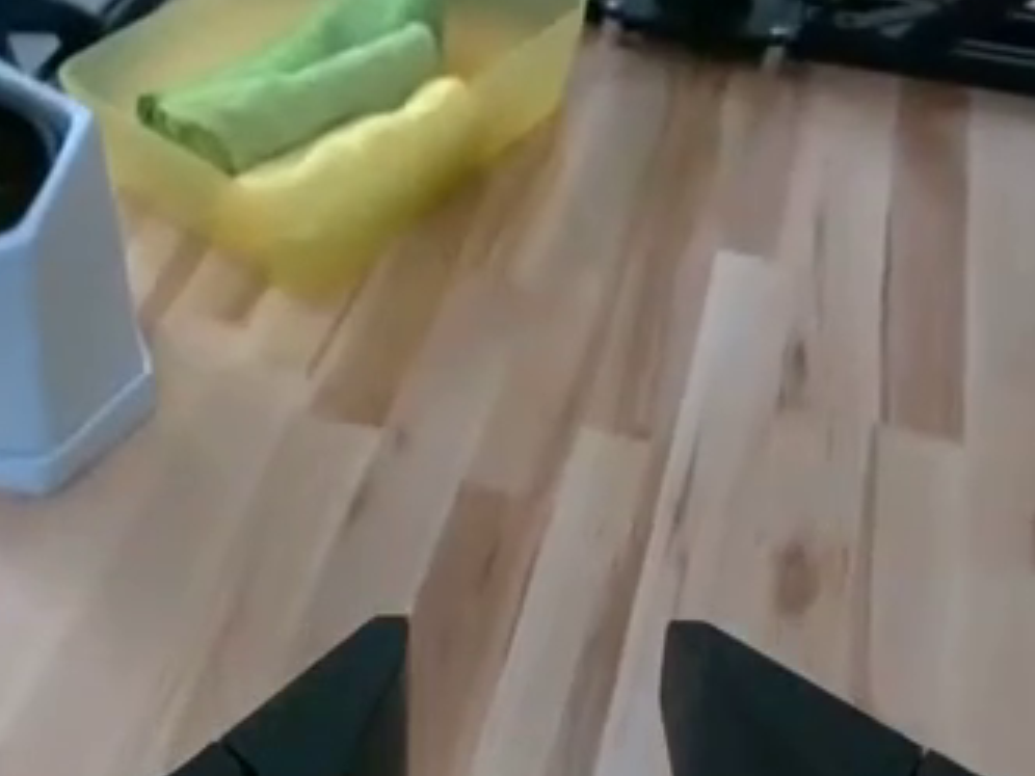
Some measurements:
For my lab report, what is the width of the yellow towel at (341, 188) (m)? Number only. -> 0.052
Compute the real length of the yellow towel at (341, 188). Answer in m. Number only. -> 0.152
